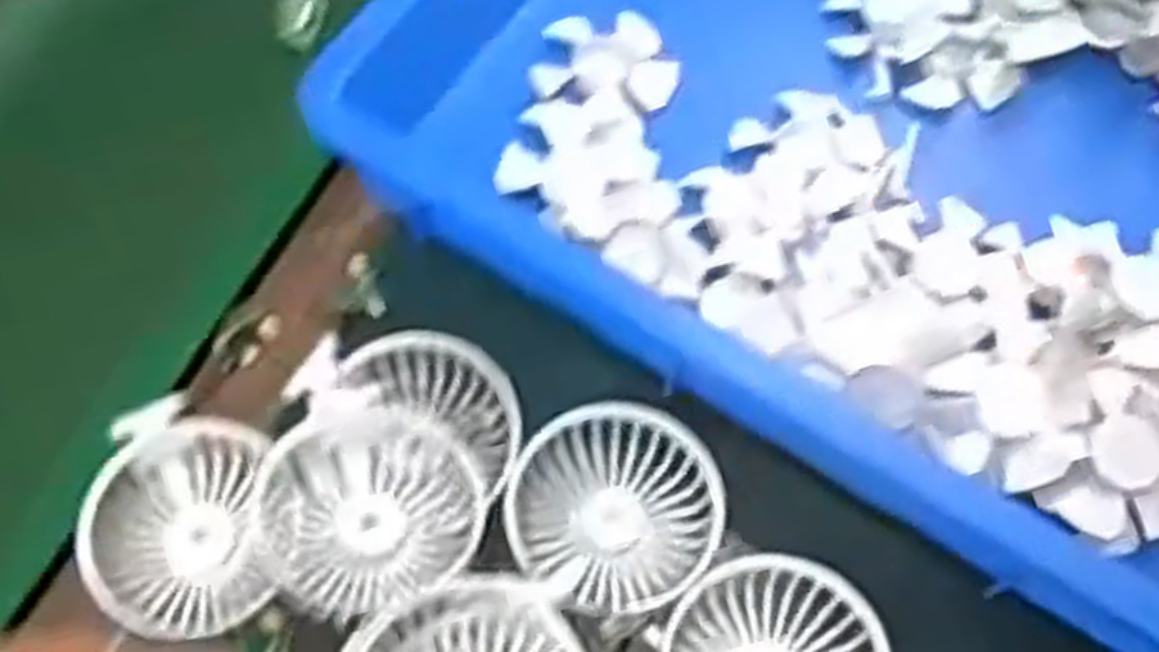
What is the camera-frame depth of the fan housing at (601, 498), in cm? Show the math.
Edge pixels: (502, 511), (727, 511)
Actual span across the view ≈ 9.8 cm
Span in the image = 727 - 502 = 225 px
Focal length ≈ 1220 px
Depth = focal length * actual span / span in the image = 1220 * 9.8 / 225 = 53.1 cm
